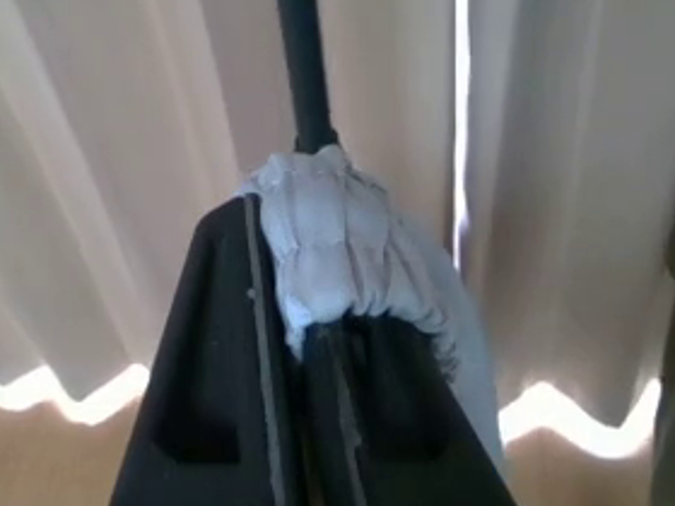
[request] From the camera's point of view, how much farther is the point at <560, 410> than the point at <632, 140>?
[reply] 14.2 inches
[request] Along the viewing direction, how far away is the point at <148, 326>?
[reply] 43.5 inches
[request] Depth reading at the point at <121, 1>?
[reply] 27.4 inches
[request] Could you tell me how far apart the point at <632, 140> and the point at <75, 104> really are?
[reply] 21.6 inches
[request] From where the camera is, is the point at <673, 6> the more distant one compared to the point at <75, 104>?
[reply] no
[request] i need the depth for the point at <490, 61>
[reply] 28.2 inches
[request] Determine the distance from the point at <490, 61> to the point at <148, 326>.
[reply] 24.5 inches
